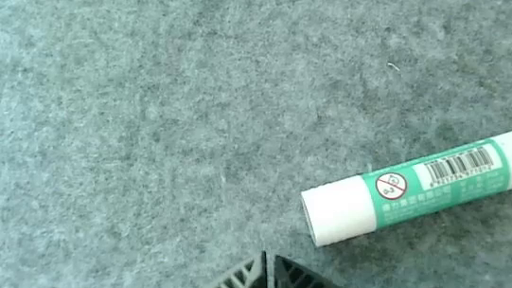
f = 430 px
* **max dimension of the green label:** 5 centimeters
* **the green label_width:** 2 centimeters
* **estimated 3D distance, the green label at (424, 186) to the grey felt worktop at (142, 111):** 11 centimeters
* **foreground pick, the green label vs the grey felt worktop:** the green label
